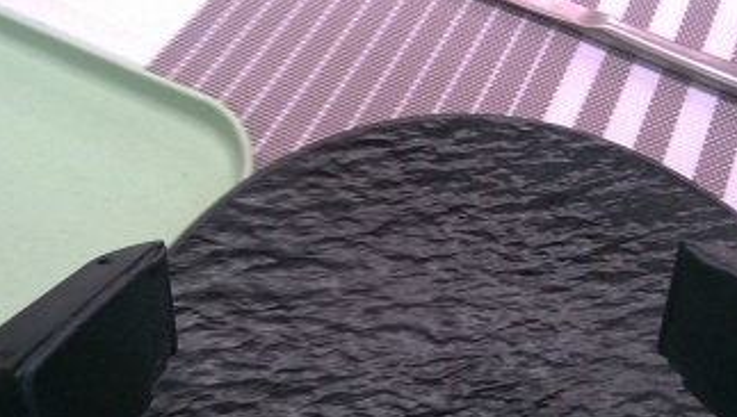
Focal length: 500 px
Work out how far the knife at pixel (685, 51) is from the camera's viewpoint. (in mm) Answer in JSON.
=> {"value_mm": 196}
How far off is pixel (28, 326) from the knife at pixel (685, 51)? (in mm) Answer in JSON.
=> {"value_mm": 228}
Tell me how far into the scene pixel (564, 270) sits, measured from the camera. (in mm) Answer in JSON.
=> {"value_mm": 147}
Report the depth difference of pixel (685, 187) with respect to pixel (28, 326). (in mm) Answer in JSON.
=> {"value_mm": 87}
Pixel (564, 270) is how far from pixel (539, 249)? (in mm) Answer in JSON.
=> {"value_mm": 9}
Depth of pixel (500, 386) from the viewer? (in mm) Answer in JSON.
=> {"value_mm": 136}
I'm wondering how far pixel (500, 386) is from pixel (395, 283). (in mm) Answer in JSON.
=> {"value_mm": 41}
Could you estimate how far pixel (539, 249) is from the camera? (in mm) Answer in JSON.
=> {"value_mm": 149}
